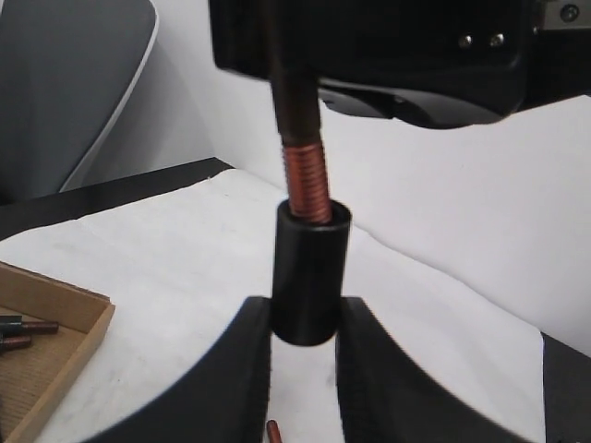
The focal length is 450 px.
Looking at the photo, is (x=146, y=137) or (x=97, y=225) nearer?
(x=97, y=225)

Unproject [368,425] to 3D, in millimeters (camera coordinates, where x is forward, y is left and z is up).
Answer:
(77, -12, -37)

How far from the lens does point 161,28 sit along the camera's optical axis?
0.865 m

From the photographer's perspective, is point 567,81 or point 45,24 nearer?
point 567,81

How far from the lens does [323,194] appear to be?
0.101m

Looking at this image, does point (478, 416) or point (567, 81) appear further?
point (567, 81)

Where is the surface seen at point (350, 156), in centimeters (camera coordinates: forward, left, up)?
(76.6, -9.1, 7.6)

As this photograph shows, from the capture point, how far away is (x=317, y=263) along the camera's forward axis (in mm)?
104

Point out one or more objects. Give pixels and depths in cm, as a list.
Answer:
- sleeve (309,268): 10.4 cm
- bolt (300,176): 9.9 cm

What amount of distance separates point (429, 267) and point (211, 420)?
0.737m

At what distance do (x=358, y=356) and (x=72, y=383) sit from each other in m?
0.347

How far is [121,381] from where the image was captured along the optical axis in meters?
0.384

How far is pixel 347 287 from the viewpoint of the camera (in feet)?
2.078

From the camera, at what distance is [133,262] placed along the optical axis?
1.730 feet

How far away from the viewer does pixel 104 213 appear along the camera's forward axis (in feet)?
1.963

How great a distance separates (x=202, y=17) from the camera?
819 mm

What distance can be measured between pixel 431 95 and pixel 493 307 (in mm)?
696

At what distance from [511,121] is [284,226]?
0.624 m
